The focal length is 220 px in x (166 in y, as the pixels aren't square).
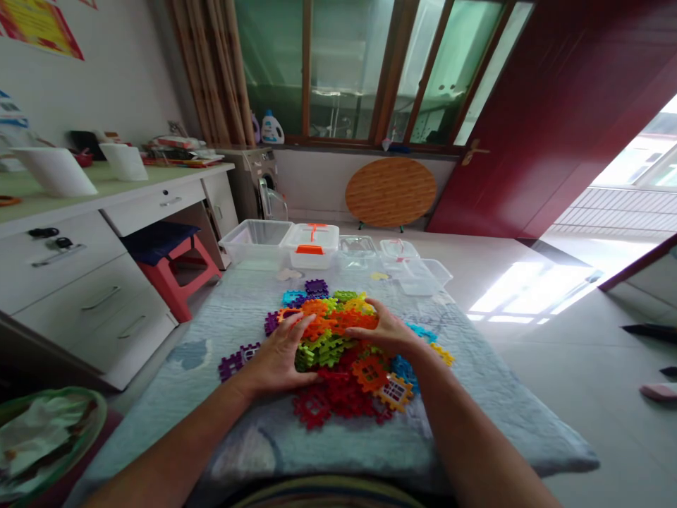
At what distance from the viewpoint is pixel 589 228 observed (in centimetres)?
319.3

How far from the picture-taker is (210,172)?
1.03 metres

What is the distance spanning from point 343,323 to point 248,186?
137.3 cm

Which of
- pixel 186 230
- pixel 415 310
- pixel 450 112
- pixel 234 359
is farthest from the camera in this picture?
pixel 450 112

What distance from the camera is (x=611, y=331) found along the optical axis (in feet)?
4.49

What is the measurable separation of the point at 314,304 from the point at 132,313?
2.237 feet

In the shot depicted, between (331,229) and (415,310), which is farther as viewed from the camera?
(331,229)

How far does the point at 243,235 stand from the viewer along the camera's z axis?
0.67 meters

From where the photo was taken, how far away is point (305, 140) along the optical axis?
1.92m

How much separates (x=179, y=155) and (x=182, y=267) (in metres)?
0.80

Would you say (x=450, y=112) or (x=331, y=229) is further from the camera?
(x=450, y=112)

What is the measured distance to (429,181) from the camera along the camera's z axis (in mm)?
1955

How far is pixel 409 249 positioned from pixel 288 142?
1852 millimetres

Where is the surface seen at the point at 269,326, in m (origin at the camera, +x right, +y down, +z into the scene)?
(-0.137, 0.192, 0.433)

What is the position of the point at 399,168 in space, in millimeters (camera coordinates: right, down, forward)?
(522, -977, 1884)

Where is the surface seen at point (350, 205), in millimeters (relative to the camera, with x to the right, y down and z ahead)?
(112, -634, 2131)

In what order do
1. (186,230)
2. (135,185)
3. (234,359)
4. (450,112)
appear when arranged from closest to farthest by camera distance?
(234,359), (135,185), (186,230), (450,112)

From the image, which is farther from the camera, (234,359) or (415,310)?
(415,310)

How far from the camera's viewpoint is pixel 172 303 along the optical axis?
91.5 cm

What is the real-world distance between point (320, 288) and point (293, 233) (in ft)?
0.75

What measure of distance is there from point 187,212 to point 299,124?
4.800 ft

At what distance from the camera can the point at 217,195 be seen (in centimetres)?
112.6

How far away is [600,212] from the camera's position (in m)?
2.90
